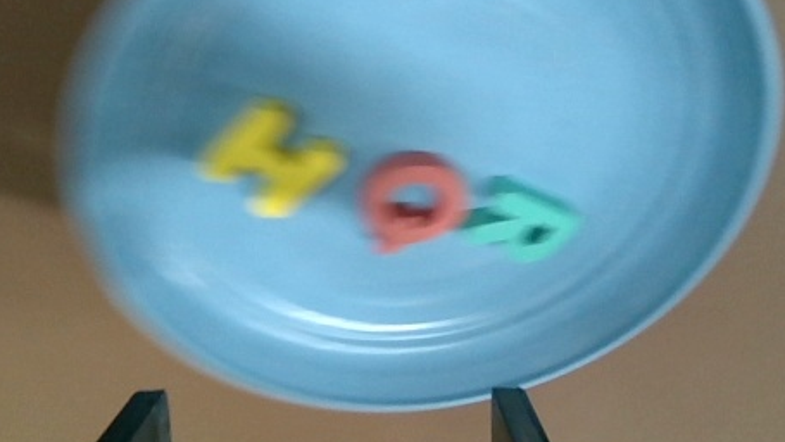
<question>If the gripper were to line up with the blue plate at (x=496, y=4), would it shift left or right?</question>
<answer>Right.</answer>
<question>On the wrist camera, does the arm need to shift up or down to be pointed dead at the blue plate?</question>
<answer>Up.</answer>
